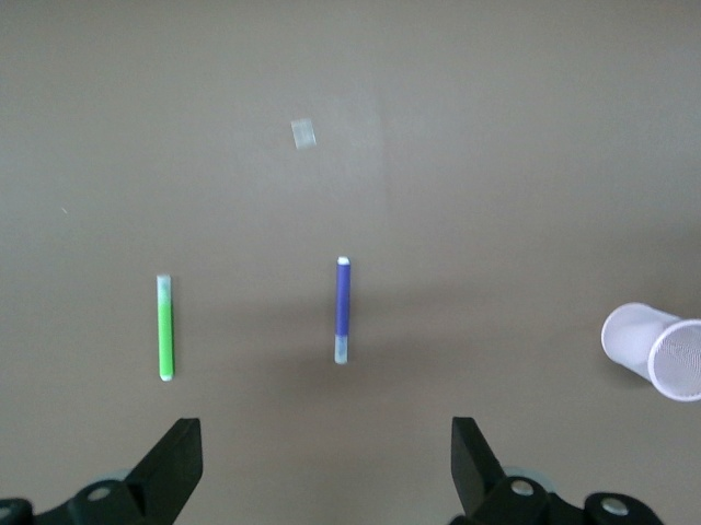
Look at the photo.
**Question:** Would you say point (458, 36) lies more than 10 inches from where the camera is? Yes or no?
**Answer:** Yes

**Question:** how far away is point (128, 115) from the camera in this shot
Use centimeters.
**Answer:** Close to 49.6 centimeters.

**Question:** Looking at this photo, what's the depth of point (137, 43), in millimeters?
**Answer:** Depth: 485 millimeters.

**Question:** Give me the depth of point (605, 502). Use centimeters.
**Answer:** I'd say 9.7 centimeters.

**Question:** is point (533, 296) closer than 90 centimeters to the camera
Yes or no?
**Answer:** Yes

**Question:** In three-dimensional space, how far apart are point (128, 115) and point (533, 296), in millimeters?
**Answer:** That's roughly 539 millimeters.

